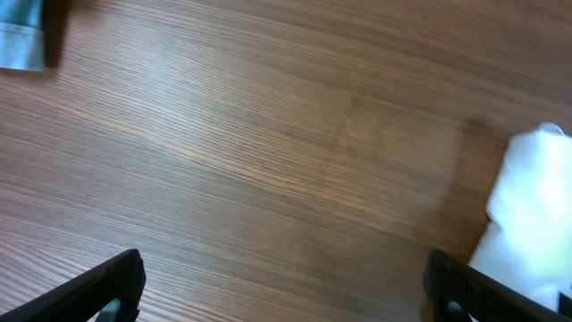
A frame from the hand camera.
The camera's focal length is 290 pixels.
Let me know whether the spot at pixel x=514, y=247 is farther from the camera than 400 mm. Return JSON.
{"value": false}
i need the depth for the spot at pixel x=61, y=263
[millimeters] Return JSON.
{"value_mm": 259}
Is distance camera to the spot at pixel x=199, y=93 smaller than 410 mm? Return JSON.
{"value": true}
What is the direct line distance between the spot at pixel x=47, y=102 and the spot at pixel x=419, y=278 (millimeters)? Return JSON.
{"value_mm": 366}
